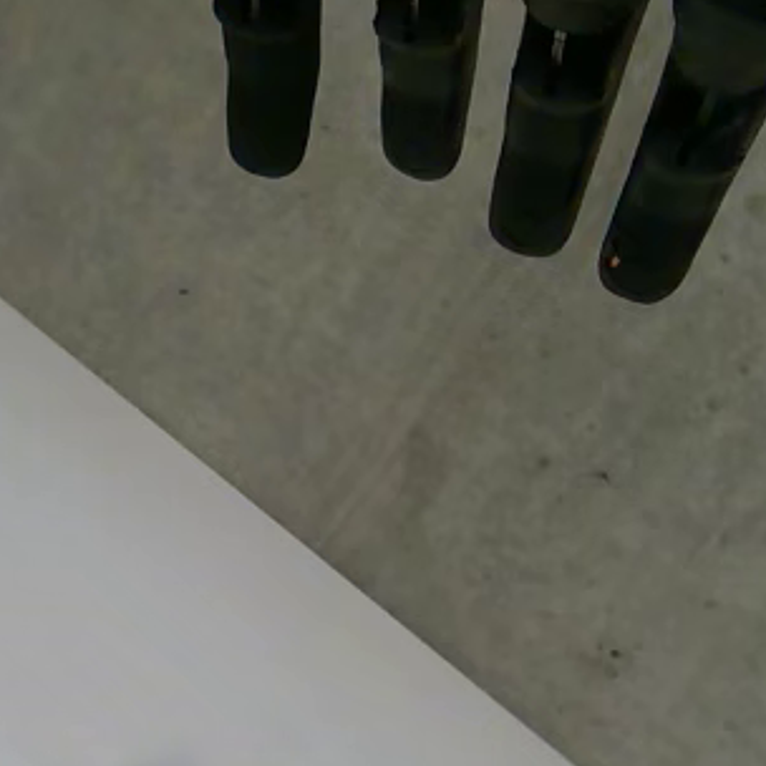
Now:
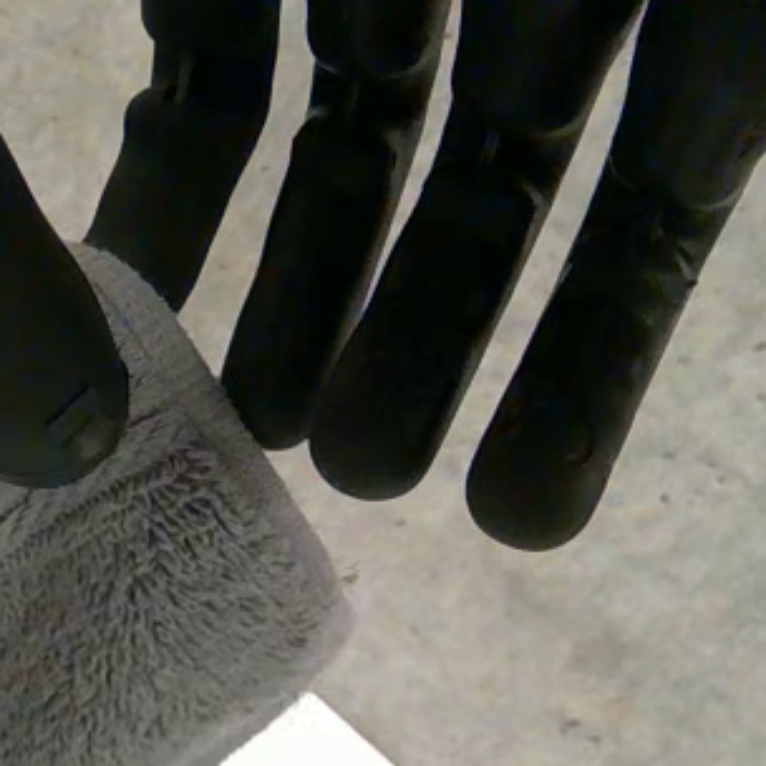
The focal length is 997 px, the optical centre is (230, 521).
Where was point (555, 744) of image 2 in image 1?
out of view
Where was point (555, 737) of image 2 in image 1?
out of view
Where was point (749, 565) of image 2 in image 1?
out of view
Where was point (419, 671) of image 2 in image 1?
out of view
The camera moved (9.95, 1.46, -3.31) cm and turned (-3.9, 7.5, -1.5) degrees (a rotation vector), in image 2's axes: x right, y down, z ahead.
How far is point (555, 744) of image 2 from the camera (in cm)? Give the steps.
Match in image 1: out of view, so can't triangulate
Estimated depth ≈ 67.6 cm
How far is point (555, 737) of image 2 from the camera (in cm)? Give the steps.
Match in image 1: out of view, so can't triangulate
Estimated depth ≈ 67.6 cm
